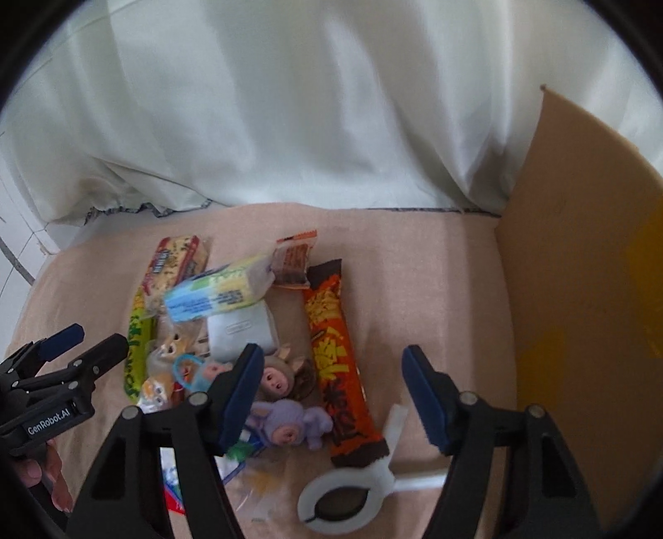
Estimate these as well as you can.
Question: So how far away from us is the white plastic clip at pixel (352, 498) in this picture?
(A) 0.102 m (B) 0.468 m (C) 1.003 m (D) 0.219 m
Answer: A

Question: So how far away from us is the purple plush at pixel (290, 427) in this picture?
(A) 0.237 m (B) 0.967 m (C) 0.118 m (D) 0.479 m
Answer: C

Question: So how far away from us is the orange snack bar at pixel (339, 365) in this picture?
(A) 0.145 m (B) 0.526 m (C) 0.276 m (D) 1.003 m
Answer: A

